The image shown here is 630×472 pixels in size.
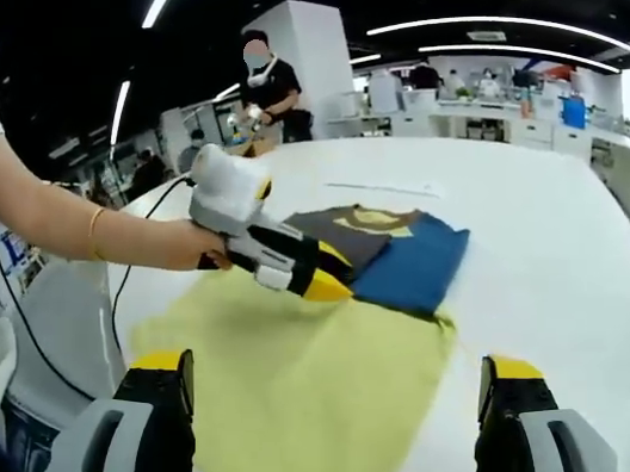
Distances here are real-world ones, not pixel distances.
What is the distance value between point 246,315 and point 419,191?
399 millimetres

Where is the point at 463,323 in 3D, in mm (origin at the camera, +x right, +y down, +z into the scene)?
(141, 84, 201)

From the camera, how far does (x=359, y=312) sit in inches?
9.90

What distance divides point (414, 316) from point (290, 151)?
1156 millimetres

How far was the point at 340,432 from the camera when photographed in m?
0.147

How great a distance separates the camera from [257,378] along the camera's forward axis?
20.6cm

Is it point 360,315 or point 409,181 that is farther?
point 409,181

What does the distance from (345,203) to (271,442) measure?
0.438 m

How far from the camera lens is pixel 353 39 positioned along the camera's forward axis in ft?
13.721

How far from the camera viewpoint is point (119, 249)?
20.2 cm

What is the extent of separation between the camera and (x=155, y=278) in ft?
1.363

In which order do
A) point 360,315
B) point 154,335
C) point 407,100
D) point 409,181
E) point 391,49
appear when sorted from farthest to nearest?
point 391,49 → point 407,100 → point 409,181 → point 154,335 → point 360,315

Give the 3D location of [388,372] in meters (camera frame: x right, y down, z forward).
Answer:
(0.060, 0.115, 0.184)

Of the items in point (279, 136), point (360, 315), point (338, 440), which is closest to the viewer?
point (338, 440)

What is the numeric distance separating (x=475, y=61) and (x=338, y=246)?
6742mm

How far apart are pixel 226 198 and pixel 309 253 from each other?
0.376 ft

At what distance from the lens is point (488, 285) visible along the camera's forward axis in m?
0.230

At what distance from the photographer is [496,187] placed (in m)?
0.425

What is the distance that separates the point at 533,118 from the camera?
136.2 centimetres

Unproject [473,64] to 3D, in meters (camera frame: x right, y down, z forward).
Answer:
(3.697, -4.167, 4.141)

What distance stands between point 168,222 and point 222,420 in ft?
0.652

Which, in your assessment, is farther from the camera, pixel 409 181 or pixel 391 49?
pixel 391 49

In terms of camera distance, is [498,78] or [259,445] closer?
[259,445]
